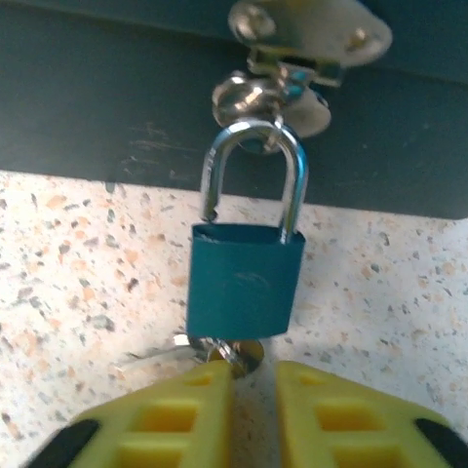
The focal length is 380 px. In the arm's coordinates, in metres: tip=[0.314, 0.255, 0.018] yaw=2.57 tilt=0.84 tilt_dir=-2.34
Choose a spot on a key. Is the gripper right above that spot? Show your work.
Key: pixel (228, 349)
Where the gripper would land: (250, 379)
Error right in the image ≈ -0.006 m
Error up in the image ≈ 0.007 m
Image right, in the arm's axes = (cos(yaw), sin(yaw)) = (cos(2.57), sin(2.57)) = (-0.841, 0.541)
Image up, in the arm's axes = (-sin(yaw), cos(yaw)) = (-0.541, -0.841)
Move = error right × image right + error up × image up = -0.006 × (-0.841, 0.541) + 0.007 × (-0.541, -0.841) = (0.001, -0.009) m
Target = tip + move = (0.314, 0.255) + (0.001, -0.009) = (0.315, 0.246) m
Length of the move = √(0.001² + (-0.009)²) = 0.009 m
Lined up (within 0.02 m)? 0.009 < 0.02, so yes
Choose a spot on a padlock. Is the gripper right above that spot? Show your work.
Padlock: pixel (246, 282)
Where the gripper would land: (250, 379)
Error right in the image ≈ -0.006 m
Error up in the image ≈ 0.019 m
Image right, in the arm's axes = (cos(yaw), sin(yaw)) = (cos(2.57), sin(2.57)) = (-0.841, 0.541)
Image up, in the arm's axes = (-sin(yaw), cos(yaw)) = (-0.541, -0.841)
Move = error right × image right + error up × image up = -0.006 × (-0.841, 0.541) + 0.019 × (-0.541, -0.841) = (-0.005, -0.019) m
Target = tip + move = (0.314, 0.255) + (-0.005, -0.019) = (0.309, 0.236) m
Length of the move = √((-0.005)² + (-0.019)²) = 0.01965 m
Lined up (within 0.02 m)? 0.01965 < 0.02, so yes
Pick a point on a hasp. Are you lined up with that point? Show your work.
Hasp: pixel (294, 39)
Where the gripper would land: (250, 379)
Error right in the image ≈ -0.006 m (as if seen from straight overhead; perspective puts the point's pixel right of the landing spot)
Error up in the image ≈ 0.046 m
Image right, in the arm's axes = (cos(yaw), sin(yaw)) = (cos(2.57), sin(2.57)) = (-0.841, 0.541)
Image up, in the arm's axes = (-sin(yaw), cos(yaw)) = (-0.541, -0.841)
Move = error right × image right + error up × image up = -0.006 × (-0.841, 0.541) + 0.046 × (-0.541, -0.841) = (-0.020, -0.042) m
Target = tip + move = (0.314, 0.255) + (-0.020, -0.042) = (0.294, 0.213) m
Length of the move = √((-0.020)² + (-0.042)²) = 0.047 m
Lined up (within 0.02 m)? 0.047 ≥ 0.02, so no
